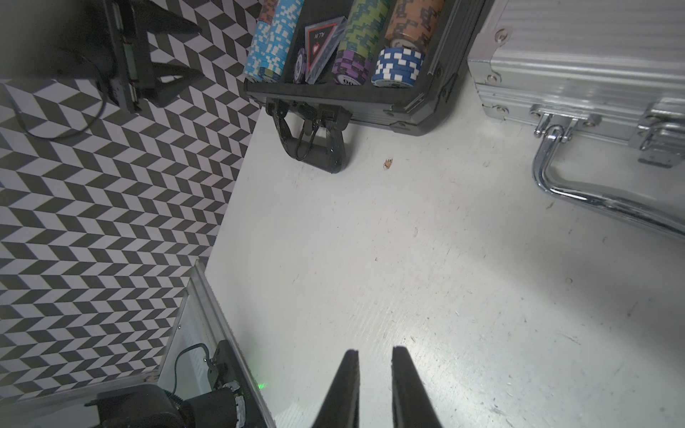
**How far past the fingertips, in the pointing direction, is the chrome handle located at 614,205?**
Approx. 3 in.

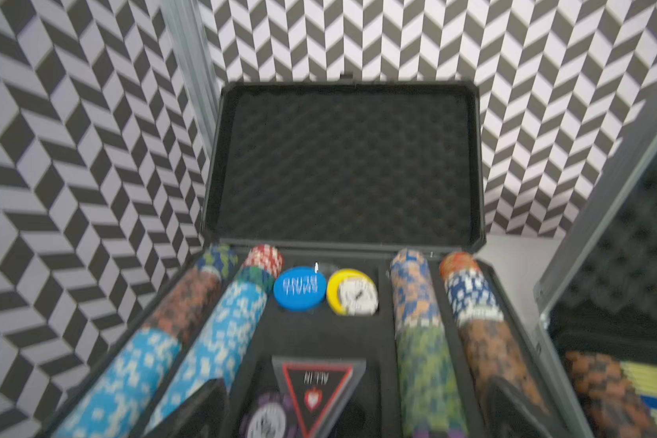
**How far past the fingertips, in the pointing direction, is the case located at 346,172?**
Approx. 11 in.

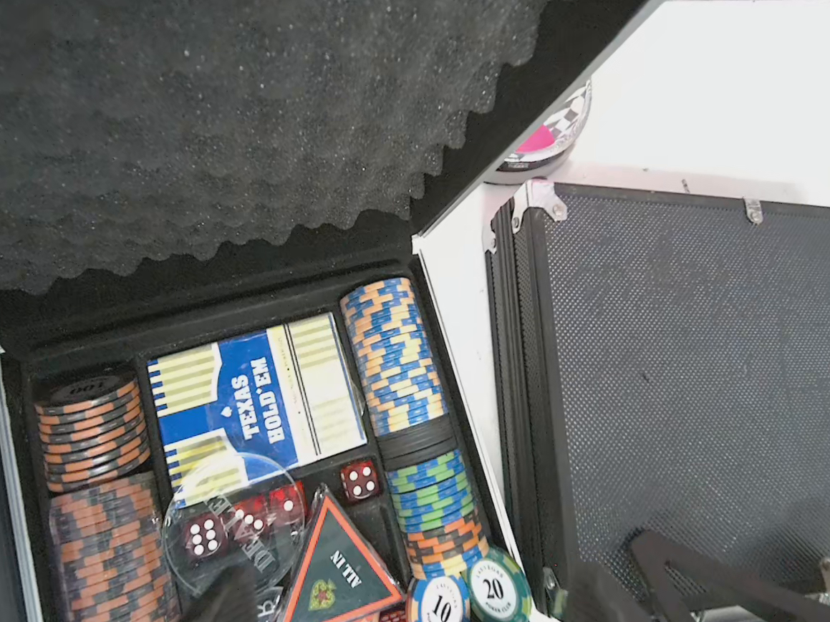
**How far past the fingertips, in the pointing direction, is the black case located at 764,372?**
Approx. 6 in.

